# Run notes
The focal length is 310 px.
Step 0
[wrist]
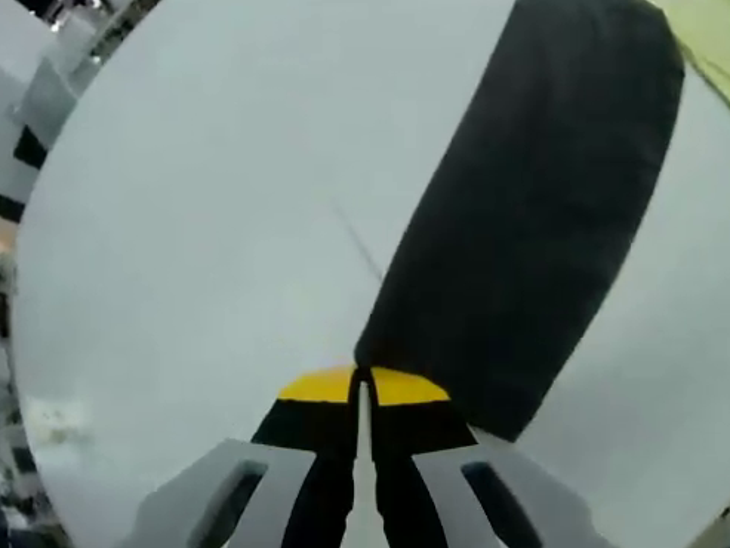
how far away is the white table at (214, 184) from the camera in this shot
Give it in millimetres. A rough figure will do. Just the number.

189

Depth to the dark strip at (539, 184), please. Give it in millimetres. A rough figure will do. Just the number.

122

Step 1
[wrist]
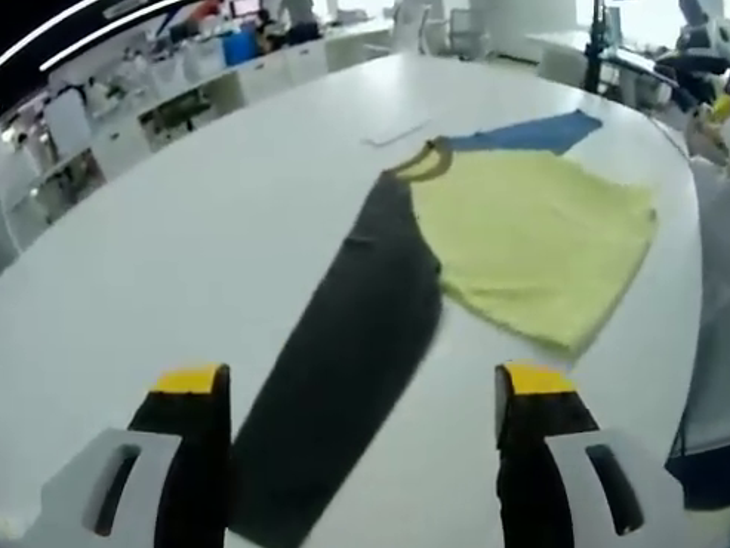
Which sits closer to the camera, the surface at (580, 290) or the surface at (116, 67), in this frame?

surface at (580, 290)

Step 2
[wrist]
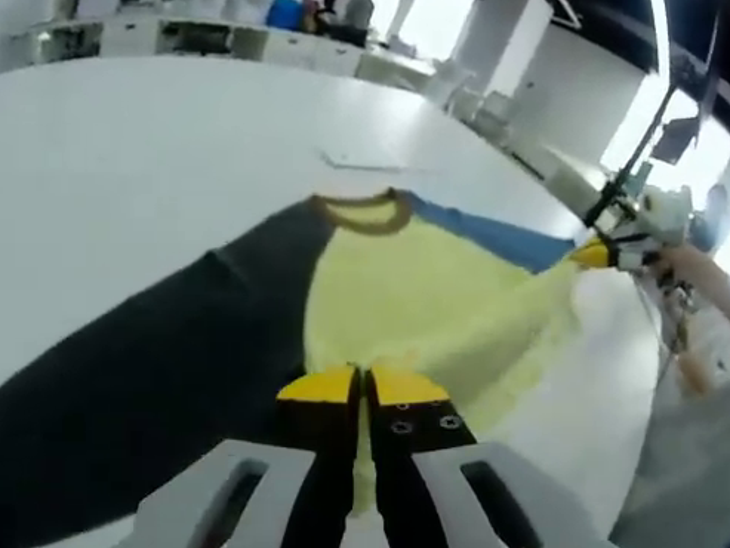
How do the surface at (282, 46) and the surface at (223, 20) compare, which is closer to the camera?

surface at (223, 20)

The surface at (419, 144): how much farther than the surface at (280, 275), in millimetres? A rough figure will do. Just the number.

386

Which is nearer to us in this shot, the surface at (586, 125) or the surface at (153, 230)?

surface at (153, 230)

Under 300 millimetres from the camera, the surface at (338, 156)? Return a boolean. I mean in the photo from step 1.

false

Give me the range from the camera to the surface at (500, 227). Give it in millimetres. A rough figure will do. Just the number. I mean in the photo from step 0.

127

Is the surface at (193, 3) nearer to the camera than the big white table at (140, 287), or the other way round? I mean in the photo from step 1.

big white table at (140, 287)

